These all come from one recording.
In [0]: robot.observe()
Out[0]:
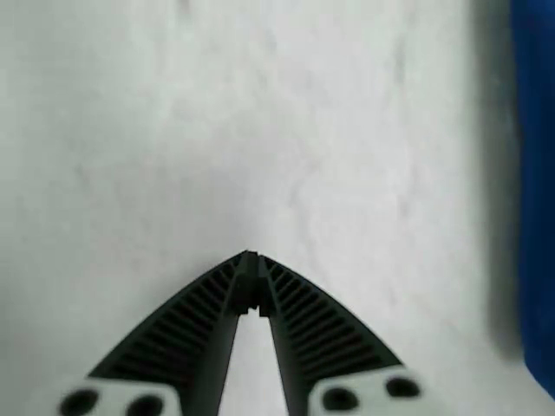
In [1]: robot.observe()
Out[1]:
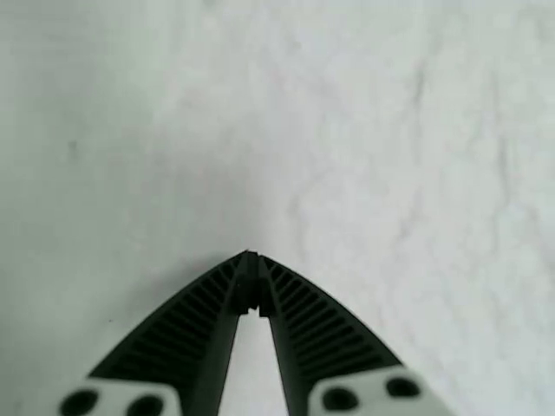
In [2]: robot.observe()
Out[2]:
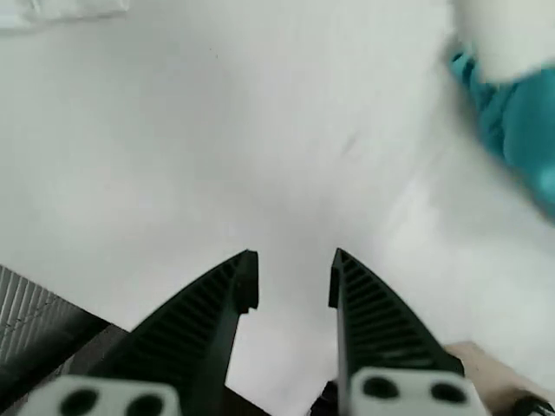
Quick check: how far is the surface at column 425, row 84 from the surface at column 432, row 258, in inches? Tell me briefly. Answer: 3.5 in or so.
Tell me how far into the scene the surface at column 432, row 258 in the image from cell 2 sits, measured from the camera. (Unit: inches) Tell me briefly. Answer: Somewhere near 8.2 in.
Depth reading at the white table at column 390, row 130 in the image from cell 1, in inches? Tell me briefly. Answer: The depth is 5.1 in.
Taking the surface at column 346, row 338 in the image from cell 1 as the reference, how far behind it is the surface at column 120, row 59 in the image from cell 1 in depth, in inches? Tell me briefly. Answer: It's 1.6 in deeper.
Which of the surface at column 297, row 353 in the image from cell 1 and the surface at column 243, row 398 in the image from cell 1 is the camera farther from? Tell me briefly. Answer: the surface at column 243, row 398 in the image from cell 1
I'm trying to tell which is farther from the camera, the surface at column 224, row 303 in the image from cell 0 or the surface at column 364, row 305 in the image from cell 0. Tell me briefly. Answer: the surface at column 364, row 305 in the image from cell 0
